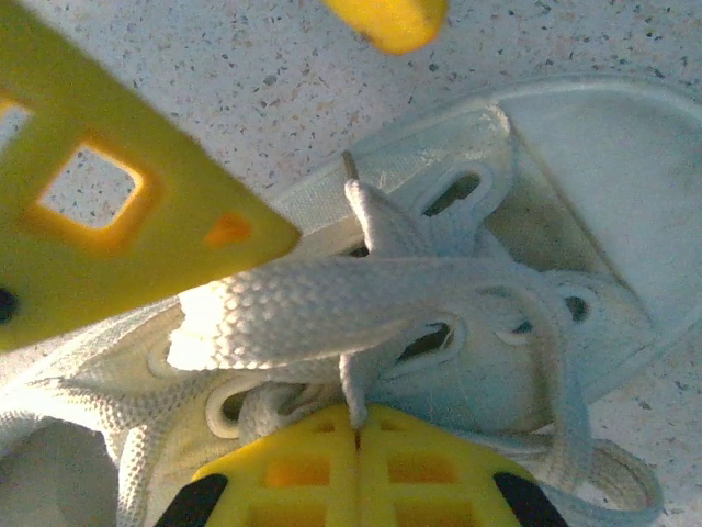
> Pixel (x=368, y=205) and pixel (x=112, y=20): which of them is farther from the lens?
Pixel (x=112, y=20).
> Which one is less deep in the scene, pixel (x=638, y=135) or pixel (x=183, y=81)?
Pixel (x=638, y=135).
> Can you tell me which is farther away, pixel (x=429, y=302) or pixel (x=656, y=103)?
Pixel (x=656, y=103).
